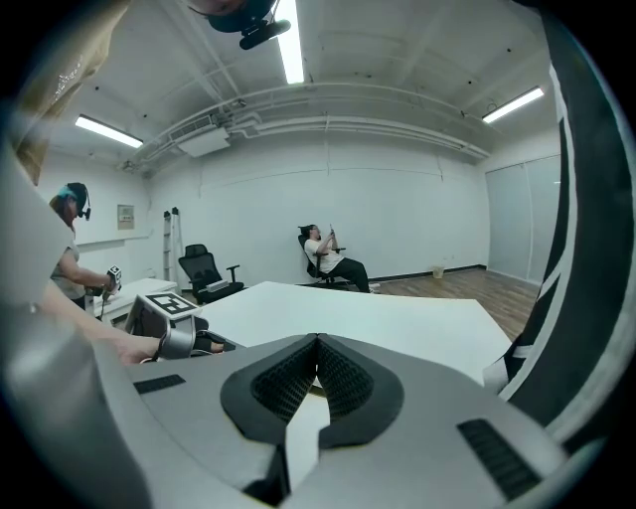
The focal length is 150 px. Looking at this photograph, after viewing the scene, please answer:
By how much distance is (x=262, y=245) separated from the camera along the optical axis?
2.566m

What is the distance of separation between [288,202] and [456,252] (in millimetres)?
3654

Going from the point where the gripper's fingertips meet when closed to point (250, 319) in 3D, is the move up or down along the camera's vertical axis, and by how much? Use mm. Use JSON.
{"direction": "down", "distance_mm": 130}

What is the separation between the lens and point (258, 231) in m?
2.526

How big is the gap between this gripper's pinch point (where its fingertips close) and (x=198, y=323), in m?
0.148

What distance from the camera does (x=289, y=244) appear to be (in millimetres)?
2575

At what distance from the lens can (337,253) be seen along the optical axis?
241.9cm

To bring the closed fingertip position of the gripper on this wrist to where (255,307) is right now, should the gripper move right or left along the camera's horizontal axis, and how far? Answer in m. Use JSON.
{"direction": "left", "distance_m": 0.211}

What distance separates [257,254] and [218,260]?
856 millimetres

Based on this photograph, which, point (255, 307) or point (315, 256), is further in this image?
point (315, 256)

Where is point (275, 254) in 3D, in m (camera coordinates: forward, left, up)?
(2.599, 0.762, 0.067)

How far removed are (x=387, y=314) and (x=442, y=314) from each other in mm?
161

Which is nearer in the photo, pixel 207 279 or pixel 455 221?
pixel 207 279

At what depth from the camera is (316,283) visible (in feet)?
8.564

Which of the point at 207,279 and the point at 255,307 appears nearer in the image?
the point at 255,307

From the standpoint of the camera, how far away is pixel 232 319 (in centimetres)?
40.5

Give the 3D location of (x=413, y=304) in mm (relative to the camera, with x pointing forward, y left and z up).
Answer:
(414, -297, -144)

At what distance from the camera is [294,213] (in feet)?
8.189

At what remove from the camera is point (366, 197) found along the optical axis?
8.110 feet

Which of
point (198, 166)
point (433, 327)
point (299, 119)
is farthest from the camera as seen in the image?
point (198, 166)

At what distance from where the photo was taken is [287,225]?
8.284ft

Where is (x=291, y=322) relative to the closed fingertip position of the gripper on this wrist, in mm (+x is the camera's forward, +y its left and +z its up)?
(289, 68, -124)

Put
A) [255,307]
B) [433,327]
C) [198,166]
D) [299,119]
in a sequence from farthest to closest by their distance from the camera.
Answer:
[198,166]
[299,119]
[255,307]
[433,327]

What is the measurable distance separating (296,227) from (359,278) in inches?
52.91

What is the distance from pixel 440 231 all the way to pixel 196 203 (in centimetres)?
496.9

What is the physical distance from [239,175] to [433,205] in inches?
148.30

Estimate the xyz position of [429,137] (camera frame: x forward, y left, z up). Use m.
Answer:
(1.892, -1.998, 2.184)
